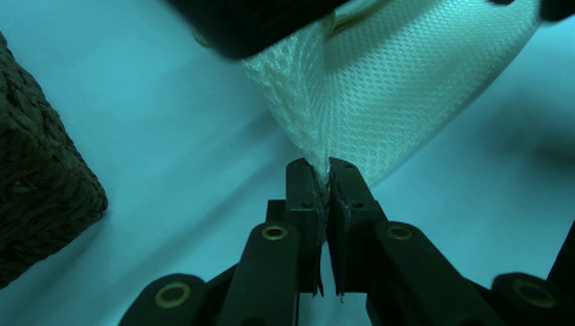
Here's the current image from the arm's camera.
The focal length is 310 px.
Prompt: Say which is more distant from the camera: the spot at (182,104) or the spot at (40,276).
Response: The spot at (182,104).

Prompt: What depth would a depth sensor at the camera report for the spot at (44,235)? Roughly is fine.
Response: Its depth is about 9 centimeters.

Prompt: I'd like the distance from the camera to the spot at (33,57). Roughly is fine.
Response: Roughly 14 centimeters from the viewpoint.

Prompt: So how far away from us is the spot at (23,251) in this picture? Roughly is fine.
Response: About 9 centimeters from the camera.

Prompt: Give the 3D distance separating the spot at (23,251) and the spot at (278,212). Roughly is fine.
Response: Close to 7 centimeters.

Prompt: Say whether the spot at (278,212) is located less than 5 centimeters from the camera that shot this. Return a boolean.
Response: False

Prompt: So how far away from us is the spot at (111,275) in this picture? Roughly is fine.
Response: About 10 centimeters.

